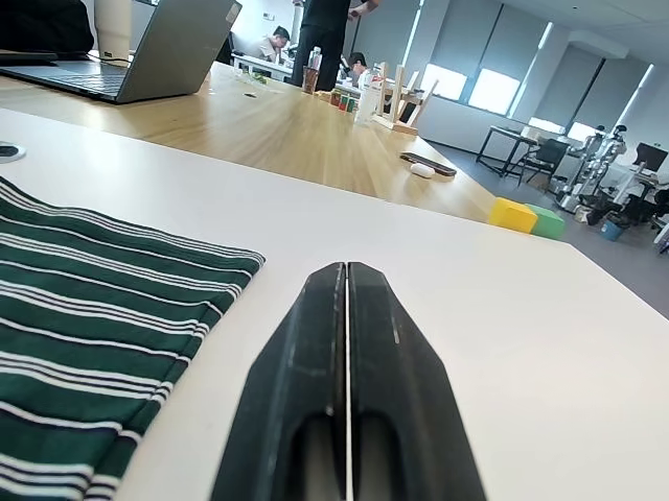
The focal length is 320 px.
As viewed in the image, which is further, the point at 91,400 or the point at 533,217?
the point at 533,217

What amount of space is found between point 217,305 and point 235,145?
0.418 m

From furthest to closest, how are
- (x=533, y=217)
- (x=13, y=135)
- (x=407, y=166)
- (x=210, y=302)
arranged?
(x=407, y=166) > (x=533, y=217) > (x=13, y=135) > (x=210, y=302)

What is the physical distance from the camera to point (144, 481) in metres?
0.119

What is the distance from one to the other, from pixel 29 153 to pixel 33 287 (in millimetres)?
200

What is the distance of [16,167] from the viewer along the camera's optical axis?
10.31 inches

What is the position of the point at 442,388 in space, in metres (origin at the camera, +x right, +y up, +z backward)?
(0.020, -0.024, -0.060)

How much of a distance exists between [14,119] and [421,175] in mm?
699

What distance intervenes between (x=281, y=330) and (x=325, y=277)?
0.021 m

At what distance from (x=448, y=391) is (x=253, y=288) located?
0.585 ft

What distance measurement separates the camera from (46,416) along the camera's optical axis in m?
0.124

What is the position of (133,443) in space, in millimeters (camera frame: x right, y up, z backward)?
(-82, -72, -127)

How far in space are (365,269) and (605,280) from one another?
0.489 meters

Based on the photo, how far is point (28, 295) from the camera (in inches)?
6.52

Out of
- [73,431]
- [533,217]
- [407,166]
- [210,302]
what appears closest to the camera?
[73,431]

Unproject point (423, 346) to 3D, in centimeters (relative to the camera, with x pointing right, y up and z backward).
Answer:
(1.8, -1.7, -6.5)

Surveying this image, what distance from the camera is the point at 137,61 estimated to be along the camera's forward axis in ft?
1.647

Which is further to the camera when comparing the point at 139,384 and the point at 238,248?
the point at 238,248

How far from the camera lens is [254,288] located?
0.721 feet

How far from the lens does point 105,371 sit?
14.6 cm

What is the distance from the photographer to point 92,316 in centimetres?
16.7

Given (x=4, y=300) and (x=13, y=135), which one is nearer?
(x=4, y=300)

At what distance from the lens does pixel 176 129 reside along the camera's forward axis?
511 mm
